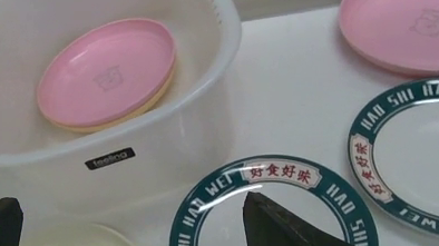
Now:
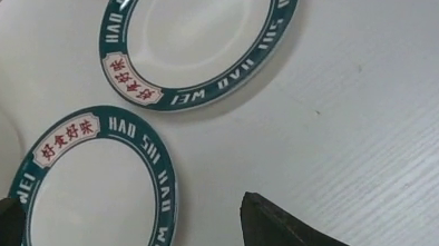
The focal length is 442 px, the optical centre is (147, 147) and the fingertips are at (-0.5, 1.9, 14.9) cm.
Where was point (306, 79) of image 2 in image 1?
out of view
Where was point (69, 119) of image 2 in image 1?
[293, 160]
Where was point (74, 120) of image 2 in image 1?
[296, 164]
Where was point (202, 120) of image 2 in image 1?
[423, 245]
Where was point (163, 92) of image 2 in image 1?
[393, 198]
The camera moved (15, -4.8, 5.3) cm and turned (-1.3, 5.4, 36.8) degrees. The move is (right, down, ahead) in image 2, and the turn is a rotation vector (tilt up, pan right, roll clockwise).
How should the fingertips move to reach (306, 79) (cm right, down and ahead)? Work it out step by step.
Same point in image 1: out of view, so can't triangulate
Estimated depth ~ 29.8 cm
Right of the camera = (x - centre x) * depth / focal length = (306 - 147) * 29.8 / 442 = 10.7 cm
Down from the camera = (y - centre y) * depth / focal length = (79 - 147) * 29.8 / 442 = -4.6 cm
From the fingertips = (right, down, depth) - fingertips = (10.7, -4.6, 29.8) - (-0.5, 1.9, 14.9) = (11.2, -6.5, 14.9) cm
Would the fingertips close on that exact spot? no
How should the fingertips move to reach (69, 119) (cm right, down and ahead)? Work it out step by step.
Same point in image 1: (293, 160)
Lens distortion: small
Corrected for the turn = (293, 160) rotated by (1.3, -5.4, -36.8) degrees = (227, 75)
Parallax in x = 227 - 69 = 158 px
Pixels from centre = 227 - 147 = 80 px
Depth = (focal length * move right - pixels from centre * move ahead) / parallax = (442 * 15 - 80 * 5.3) / 158 = (6630 - 424) / 158 = 6206 / 158 = 39.3 cm
Right of the camera = (x - centre x) * depth / focal length = (69 - 147) * 39.3 / 442 = -6.9 cm
Down from the camera = (y - centre y) * depth / focal length = (119 - 147) * 39.3 / 442 = -2.5 cm
From the fingertips = (right, down, depth) - fingertips = (-6.9, -2.5, 39.3) - (-0.5, 1.9, 14.9) = (-6.4, -4.4, 24.4) cm
Would the fingertips close on that exact spot? no
